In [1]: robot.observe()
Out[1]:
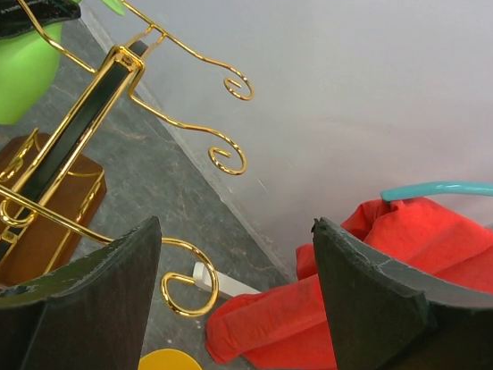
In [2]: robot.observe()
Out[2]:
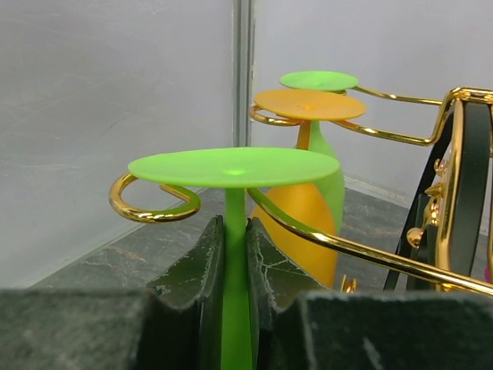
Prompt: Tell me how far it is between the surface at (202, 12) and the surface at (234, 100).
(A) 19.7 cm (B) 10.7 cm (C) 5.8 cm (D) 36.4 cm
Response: A

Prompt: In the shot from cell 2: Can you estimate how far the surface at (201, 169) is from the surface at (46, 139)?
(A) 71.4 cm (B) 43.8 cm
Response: B

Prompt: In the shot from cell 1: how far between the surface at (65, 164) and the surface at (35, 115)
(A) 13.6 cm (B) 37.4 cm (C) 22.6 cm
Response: B

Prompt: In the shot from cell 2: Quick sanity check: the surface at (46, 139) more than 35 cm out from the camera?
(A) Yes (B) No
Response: A

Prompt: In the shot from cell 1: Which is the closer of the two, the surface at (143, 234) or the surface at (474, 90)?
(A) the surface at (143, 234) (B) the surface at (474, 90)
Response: A

